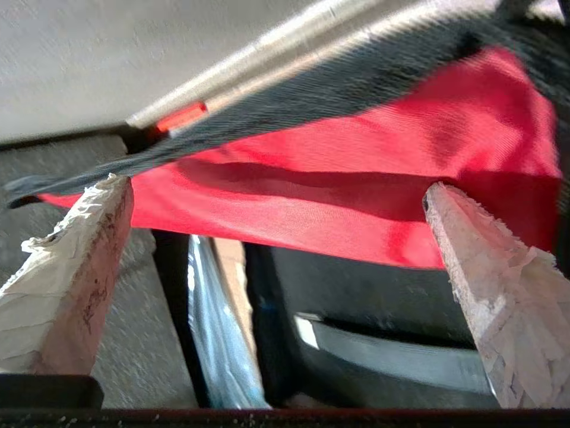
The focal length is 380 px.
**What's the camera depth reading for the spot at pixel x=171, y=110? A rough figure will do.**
roughly 64 cm

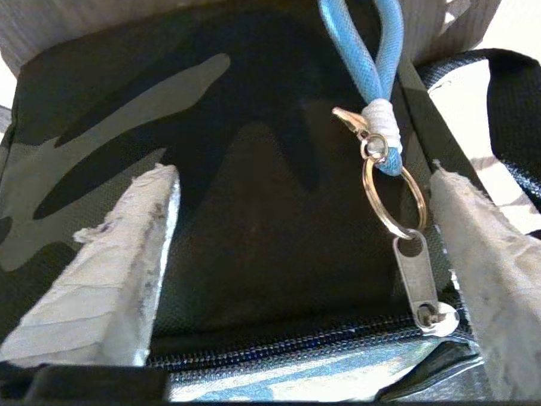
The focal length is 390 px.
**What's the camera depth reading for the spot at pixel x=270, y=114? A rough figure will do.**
roughly 16 cm

